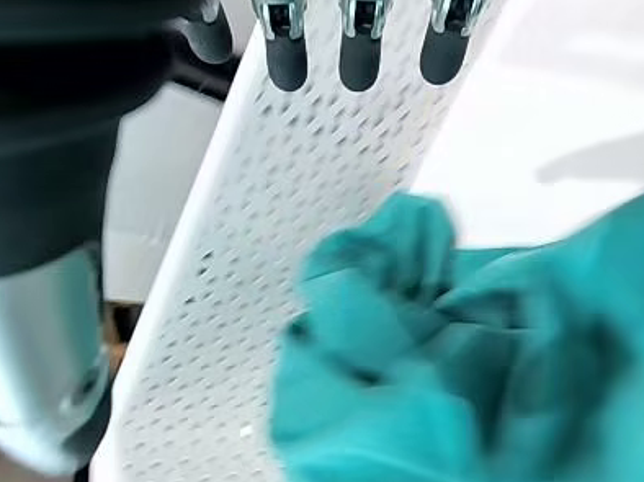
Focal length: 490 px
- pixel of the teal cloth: 638,332
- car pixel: No car in view
